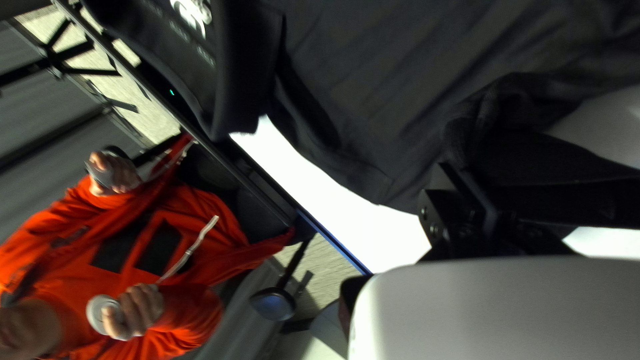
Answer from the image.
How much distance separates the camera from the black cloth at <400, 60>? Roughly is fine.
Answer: 24 cm
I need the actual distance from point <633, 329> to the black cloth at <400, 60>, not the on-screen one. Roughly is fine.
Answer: 20 cm
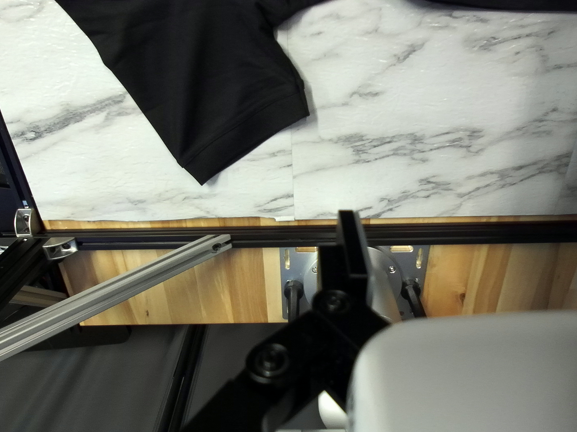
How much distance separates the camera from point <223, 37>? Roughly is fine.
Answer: 41 cm
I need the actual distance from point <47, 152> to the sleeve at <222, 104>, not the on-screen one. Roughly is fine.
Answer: 21 cm
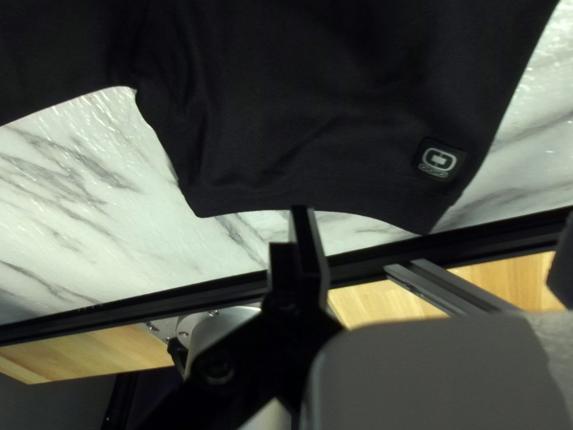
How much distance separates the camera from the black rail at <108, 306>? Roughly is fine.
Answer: 38 cm
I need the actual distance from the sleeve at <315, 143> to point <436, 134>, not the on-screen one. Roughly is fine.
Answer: 6 cm
